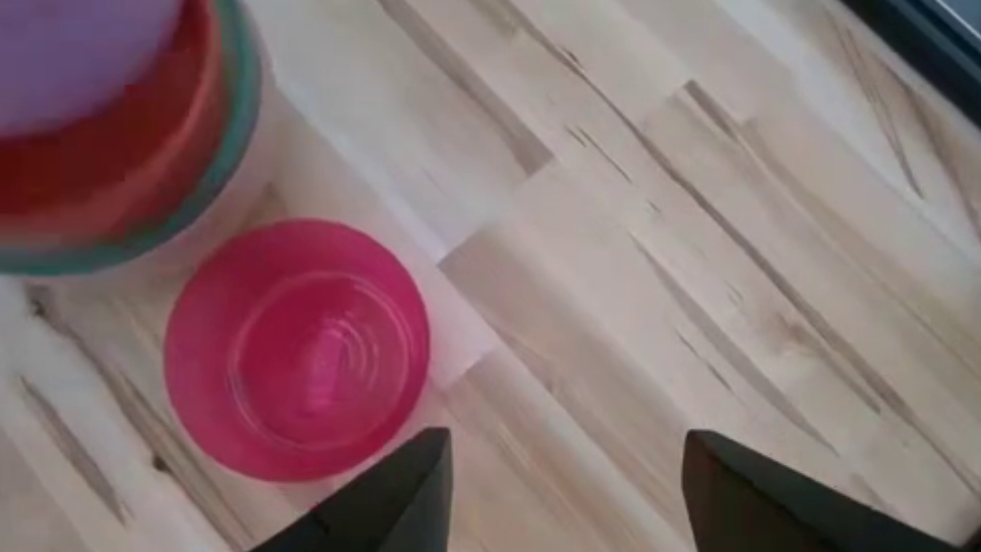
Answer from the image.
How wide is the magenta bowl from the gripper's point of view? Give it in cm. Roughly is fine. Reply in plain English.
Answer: Around 12 cm, I'd say.
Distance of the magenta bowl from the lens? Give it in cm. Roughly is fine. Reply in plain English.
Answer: The depth is 33 cm.
